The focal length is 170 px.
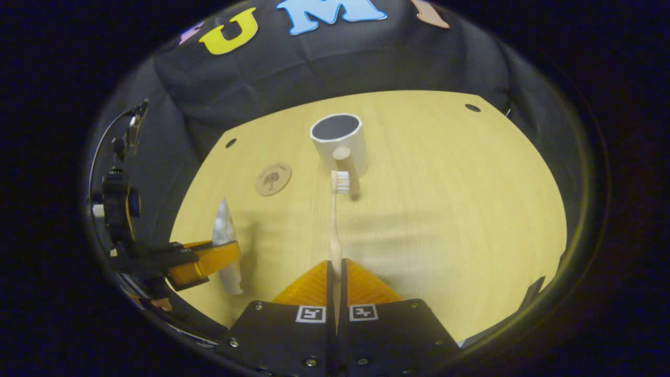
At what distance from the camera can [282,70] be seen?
473 mm

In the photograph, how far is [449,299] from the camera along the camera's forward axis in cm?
13.0

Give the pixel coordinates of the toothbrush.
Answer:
[335,220]

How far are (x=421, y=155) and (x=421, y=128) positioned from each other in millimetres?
104

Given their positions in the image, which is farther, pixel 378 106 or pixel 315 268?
pixel 378 106

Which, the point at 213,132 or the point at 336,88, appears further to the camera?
the point at 213,132

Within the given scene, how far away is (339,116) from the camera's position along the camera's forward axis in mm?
245

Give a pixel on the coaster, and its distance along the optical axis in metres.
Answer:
(273, 179), 0.328 metres

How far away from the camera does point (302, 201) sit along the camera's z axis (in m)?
0.28

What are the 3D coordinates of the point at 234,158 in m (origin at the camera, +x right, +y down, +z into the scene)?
(-0.310, -0.119, 0.436)

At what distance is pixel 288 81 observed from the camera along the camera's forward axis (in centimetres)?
51.8

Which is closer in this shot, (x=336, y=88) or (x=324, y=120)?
(x=324, y=120)

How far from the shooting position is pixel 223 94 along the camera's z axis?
535mm

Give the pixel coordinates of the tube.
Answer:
(224,229)

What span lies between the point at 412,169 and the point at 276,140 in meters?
0.36

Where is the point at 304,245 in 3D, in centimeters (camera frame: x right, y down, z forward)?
(-4.6, 8.8, 23.3)

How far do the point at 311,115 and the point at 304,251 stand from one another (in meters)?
0.44

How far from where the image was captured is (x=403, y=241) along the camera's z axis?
0.20 metres

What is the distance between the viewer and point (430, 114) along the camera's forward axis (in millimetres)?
343

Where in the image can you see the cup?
(339, 141)

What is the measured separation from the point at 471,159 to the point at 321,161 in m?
0.30
